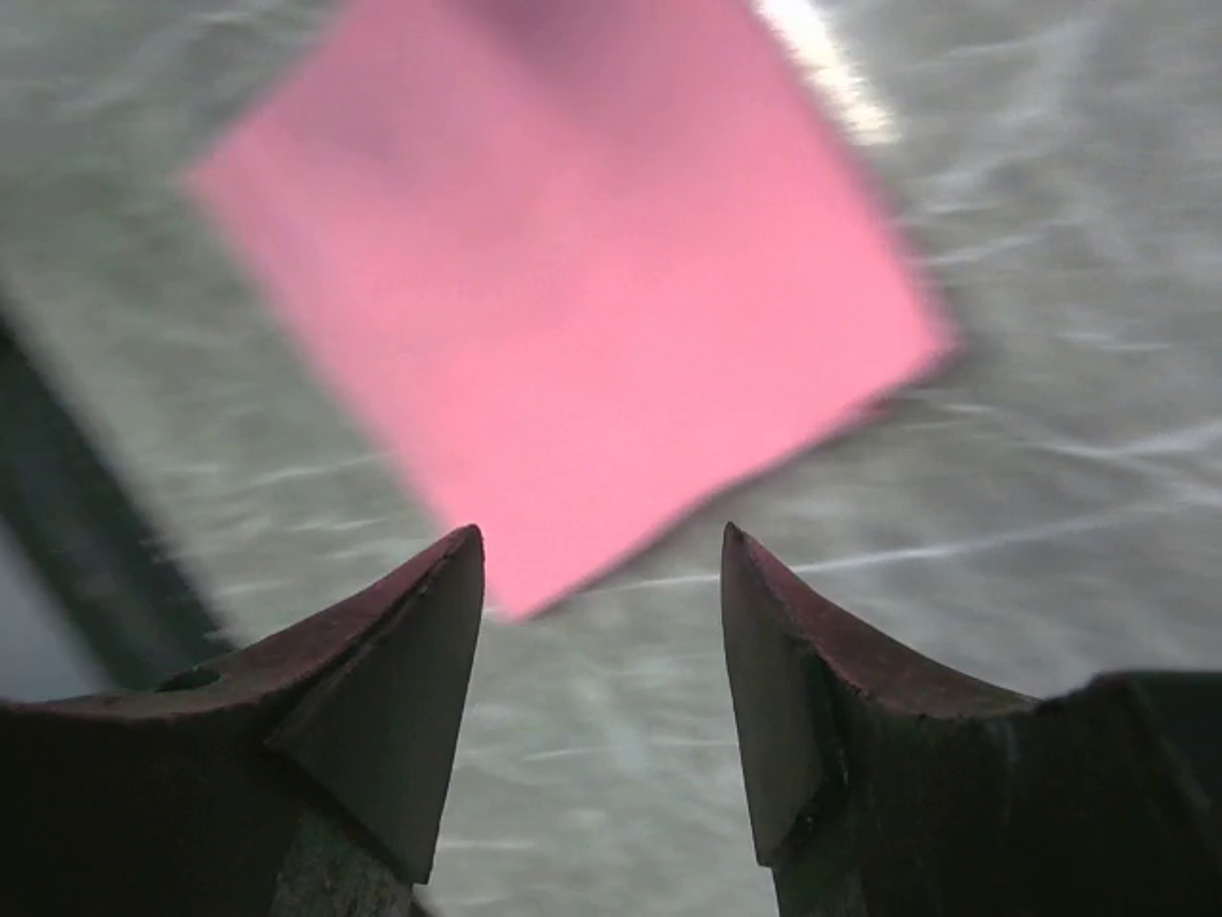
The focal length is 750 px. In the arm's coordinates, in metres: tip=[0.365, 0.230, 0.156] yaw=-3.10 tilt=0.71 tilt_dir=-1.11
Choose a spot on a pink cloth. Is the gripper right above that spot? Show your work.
Pink cloth: at (569, 239)
Going straight down, the gripper lands at: (740, 418)
Gap right in the image ~ -0.067 m
Gap up in the image ~ 0.066 m
Image right, in the arm's axes = (cos(yaw), sin(yaw)) = (cos(-3.10), sin(-3.10)) = (-0.999, -0.042)
Image up, in the arm's axes = (-sin(yaw), cos(yaw)) = (0.042, -0.999)
Move = gap right * image right + gap up * image up = -0.067 * (-0.999, -0.042) + 0.066 * (0.042, -0.999) = (0.070, -0.063) m
Target = tip + move = (0.365, 0.230) + (0.070, -0.063) = (0.435, 0.167) m
Distance to move = sqrt(0.070**2 + (-0.063)**2) = 0.094 m
Lined up (within 0.02 m)? 0.094 >= 0.02, so no
